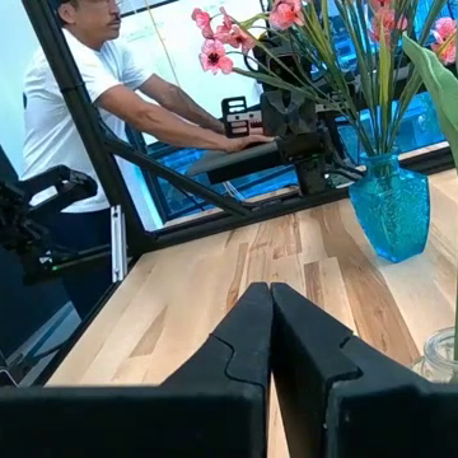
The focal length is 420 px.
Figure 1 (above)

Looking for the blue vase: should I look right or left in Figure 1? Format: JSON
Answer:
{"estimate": "right"}
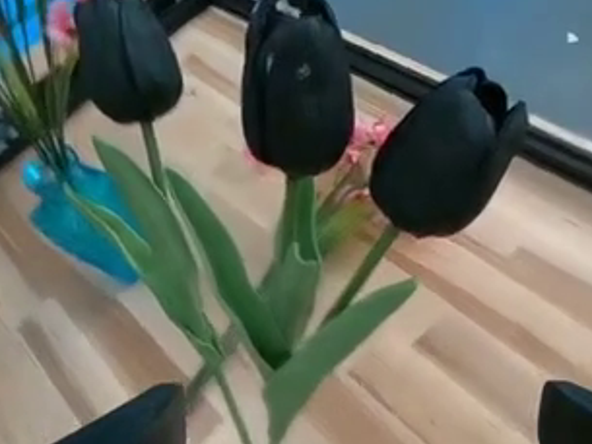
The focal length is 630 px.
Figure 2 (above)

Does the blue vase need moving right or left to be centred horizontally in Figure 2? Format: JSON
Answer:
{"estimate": "right"}
